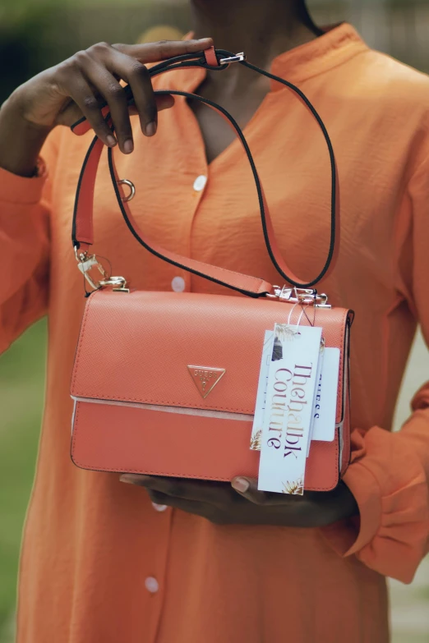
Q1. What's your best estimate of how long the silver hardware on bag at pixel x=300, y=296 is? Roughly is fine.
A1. ~5 cm

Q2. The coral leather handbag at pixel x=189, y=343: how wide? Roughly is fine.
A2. ~20 cm

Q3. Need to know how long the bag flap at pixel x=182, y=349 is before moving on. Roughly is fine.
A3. ~20 cm

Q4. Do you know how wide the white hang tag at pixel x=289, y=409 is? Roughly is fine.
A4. ~3 cm

